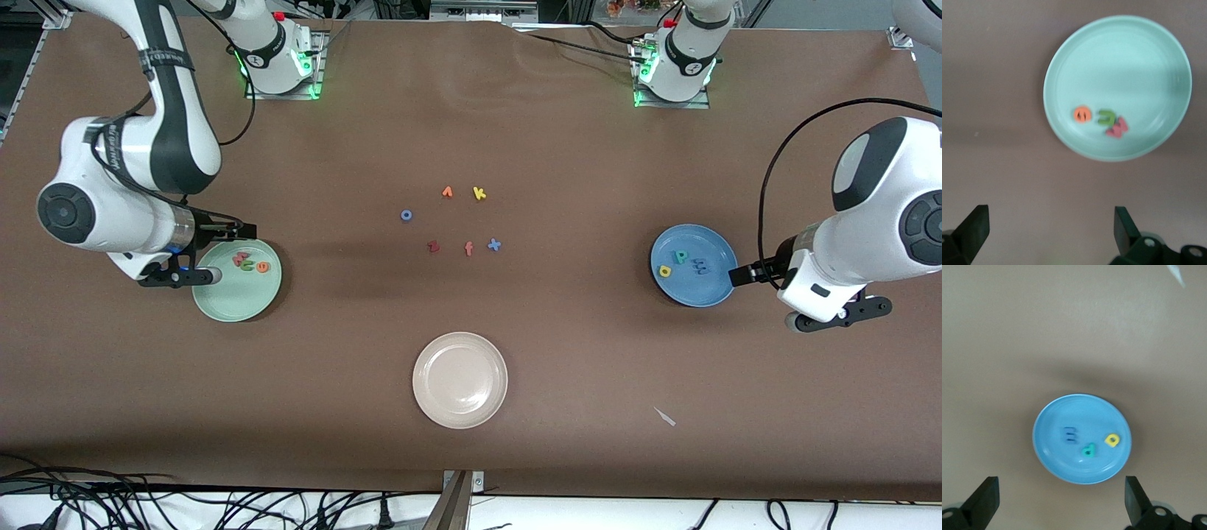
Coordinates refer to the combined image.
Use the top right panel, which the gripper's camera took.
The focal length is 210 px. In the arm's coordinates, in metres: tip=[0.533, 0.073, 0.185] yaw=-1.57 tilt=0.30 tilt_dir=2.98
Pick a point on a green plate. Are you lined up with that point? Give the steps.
Green plate: pixel (1132, 66)
Where the gripper would land: (1065, 126)
Offset right in the image ~ 0.093 m
Offset up in the image ~ 0.086 m
Image right, in the arm's axes = (cos(yaw), sin(yaw)) = (cos(-1.57), sin(-1.57)) = (0.001, -1.000)
Image up, in the arm's axes = (-sin(yaw), cos(yaw)) = (1.000, 0.001)
Move = offset right * image right + offset up * image up = 0.093 * (0.001, -1.000) + 0.086 * (1.000, 0.001) = (0.086, -0.093) m
Goal = tip + move = (0.533, 0.073) + (0.086, -0.093) = (0.619, -0.020) m
Length of the move = sqrt(0.086**2 + (-0.093)**2) = 0.127 m
Lined up (within 0.02 m)? 0.127 >= 0.02, so no
